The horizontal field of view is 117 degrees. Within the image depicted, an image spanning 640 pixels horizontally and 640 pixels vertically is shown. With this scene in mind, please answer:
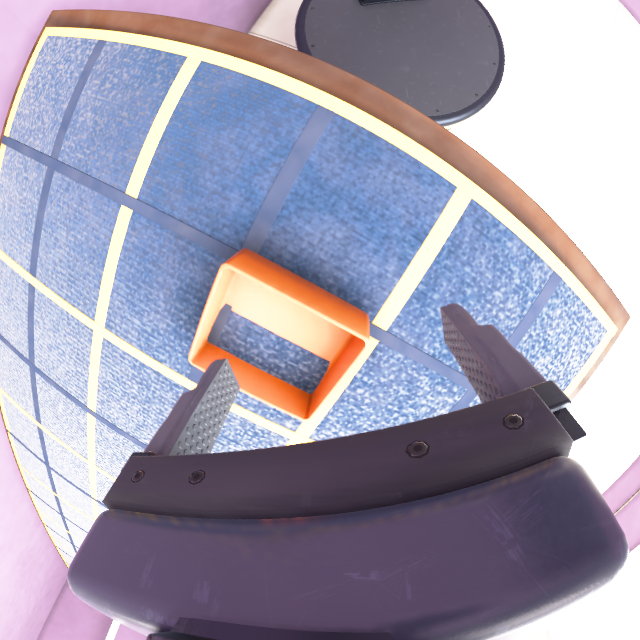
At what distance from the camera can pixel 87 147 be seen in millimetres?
246

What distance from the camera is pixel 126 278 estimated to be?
30.4 centimetres

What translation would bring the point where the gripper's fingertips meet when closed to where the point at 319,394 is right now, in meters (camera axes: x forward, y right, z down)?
(0.161, -0.007, 0.061)

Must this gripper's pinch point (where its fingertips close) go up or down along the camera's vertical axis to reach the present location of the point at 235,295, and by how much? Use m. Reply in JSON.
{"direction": "up", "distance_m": 0.040}

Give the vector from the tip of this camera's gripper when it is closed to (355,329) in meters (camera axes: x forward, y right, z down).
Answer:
(0.102, 0.022, -0.008)

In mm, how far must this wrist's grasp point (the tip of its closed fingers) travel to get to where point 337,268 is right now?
149

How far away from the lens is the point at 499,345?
0.098 m

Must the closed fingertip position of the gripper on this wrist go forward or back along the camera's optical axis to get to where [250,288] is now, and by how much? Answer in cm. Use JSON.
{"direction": "forward", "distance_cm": 14.2}

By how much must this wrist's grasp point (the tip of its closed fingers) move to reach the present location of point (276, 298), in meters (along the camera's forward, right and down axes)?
(0.144, -0.049, -0.036)

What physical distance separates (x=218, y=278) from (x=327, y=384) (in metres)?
0.147

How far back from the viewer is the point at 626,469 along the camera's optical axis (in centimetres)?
148.7

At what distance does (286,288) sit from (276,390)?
0.404ft

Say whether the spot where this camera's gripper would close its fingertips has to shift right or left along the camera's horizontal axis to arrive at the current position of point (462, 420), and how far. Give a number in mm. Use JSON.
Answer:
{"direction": "right", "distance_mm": 23}

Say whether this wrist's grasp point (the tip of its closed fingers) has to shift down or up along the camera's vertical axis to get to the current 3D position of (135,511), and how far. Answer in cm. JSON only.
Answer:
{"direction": "down", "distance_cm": 3.2}

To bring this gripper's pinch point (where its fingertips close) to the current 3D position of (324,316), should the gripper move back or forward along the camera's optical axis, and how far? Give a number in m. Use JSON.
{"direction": "forward", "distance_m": 0.096}

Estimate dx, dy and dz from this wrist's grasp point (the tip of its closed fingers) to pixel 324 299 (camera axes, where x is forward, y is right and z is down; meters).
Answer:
(0.118, -0.003, -0.033)

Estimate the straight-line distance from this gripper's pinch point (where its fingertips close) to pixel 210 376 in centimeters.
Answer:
6.2

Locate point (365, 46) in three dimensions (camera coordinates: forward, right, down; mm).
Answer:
(568, 114, -686)

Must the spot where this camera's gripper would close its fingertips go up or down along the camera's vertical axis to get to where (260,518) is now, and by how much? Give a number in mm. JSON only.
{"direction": "down", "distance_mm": 23}

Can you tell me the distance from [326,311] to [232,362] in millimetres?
129
